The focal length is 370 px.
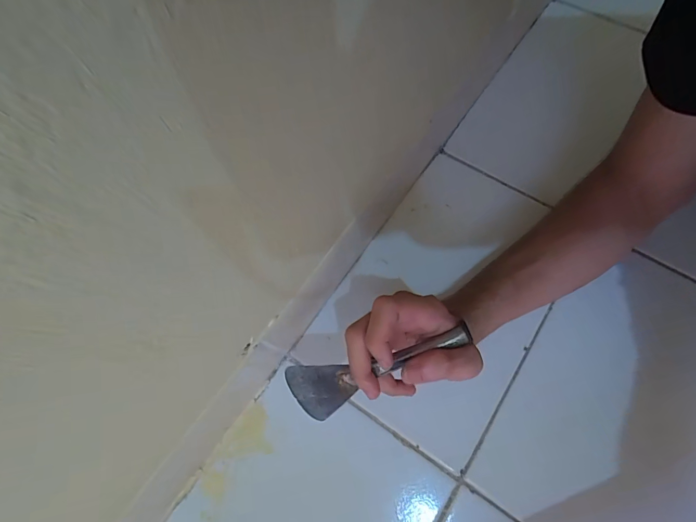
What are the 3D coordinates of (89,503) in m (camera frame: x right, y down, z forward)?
(-0.250, 0.234, 0.355)

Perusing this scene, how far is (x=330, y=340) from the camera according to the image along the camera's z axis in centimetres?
38.1

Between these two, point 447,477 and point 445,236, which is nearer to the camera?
point 447,477

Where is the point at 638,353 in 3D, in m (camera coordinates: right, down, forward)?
(0.286, 0.092, 0.363)

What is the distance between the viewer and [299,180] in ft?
1.372

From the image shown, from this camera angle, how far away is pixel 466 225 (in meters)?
0.412

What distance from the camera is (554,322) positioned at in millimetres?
395

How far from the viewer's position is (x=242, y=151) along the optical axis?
0.380m

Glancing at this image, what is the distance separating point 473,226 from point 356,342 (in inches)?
8.81

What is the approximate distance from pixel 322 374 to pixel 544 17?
1.783ft

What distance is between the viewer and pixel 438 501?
1.090ft

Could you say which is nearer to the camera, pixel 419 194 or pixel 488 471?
pixel 488 471

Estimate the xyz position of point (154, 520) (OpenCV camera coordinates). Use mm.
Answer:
(-177, 237, 336)

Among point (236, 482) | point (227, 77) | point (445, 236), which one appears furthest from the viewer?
point (445, 236)

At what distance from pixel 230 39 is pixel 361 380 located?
10.79 inches

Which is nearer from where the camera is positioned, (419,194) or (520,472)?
(520,472)

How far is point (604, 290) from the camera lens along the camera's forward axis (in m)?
0.381

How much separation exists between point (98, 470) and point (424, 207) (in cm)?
43.7

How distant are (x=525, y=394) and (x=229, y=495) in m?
0.310

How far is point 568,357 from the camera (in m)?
0.384

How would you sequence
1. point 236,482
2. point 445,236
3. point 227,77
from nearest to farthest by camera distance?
point 227,77
point 236,482
point 445,236

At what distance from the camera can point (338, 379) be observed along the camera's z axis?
28.0cm

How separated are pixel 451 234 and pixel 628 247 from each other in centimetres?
16.6
